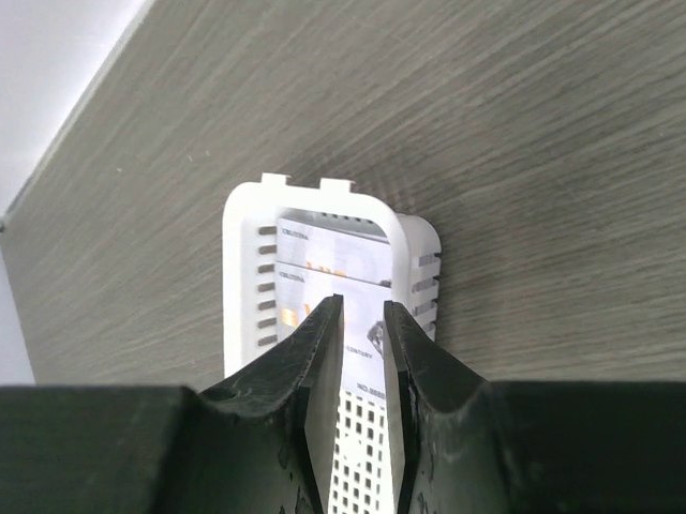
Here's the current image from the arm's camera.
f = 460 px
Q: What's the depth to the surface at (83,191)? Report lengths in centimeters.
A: 43.8 cm
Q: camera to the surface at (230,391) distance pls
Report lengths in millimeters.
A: 77 mm
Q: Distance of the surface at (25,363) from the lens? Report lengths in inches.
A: 27.5 in
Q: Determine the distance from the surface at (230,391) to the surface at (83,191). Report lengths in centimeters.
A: 43.0 cm
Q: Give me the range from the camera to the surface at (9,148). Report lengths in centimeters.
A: 49.5 cm
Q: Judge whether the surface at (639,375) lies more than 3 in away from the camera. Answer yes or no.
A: yes
